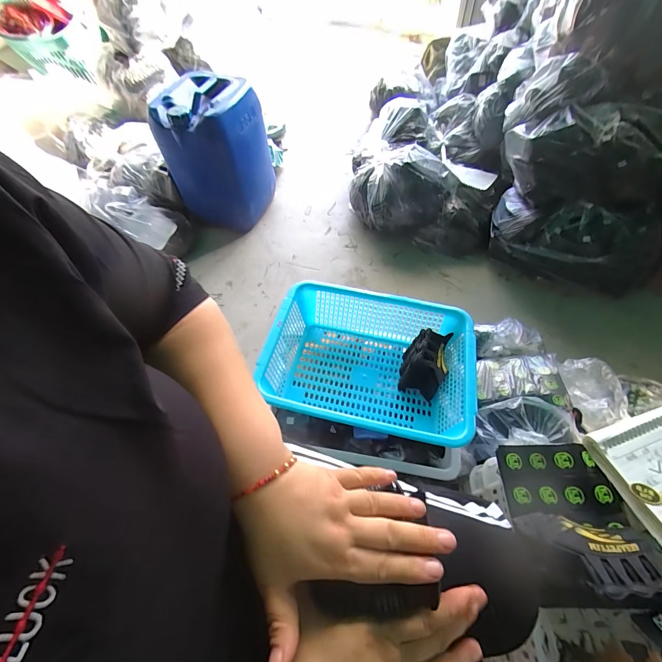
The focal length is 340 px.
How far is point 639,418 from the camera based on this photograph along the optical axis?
0.52 meters

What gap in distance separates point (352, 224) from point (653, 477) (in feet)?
3.42

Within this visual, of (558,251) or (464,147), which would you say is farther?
(464,147)

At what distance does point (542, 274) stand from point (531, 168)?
1.092 feet

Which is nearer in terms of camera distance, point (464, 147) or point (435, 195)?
point (435, 195)

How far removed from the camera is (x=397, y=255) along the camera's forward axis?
113.4 centimetres

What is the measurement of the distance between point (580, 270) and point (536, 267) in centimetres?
10.7

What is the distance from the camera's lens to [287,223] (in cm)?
127.3

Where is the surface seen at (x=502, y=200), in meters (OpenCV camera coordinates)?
(0.512, -0.390, 1.005)

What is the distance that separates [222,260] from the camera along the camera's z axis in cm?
123.4

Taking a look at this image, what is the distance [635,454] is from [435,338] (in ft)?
1.13

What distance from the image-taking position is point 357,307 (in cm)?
73.3

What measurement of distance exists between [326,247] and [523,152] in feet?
2.08

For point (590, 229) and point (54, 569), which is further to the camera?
point (590, 229)

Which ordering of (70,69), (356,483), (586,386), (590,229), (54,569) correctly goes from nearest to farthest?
(54,569) → (356,483) → (586,386) → (590,229) → (70,69)

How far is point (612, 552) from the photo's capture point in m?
0.39

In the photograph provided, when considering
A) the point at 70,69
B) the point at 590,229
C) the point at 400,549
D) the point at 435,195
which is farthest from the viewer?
the point at 70,69

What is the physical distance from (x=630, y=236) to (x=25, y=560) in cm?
117.6

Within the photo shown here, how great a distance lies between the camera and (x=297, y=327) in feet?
2.43

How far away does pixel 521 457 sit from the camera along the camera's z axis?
0.50 metres

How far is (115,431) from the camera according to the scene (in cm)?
17.0

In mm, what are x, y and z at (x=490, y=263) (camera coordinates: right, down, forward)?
(509, -216, 1072)

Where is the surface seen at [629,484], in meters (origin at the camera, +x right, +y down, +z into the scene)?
(0.408, 0.210, 0.460)
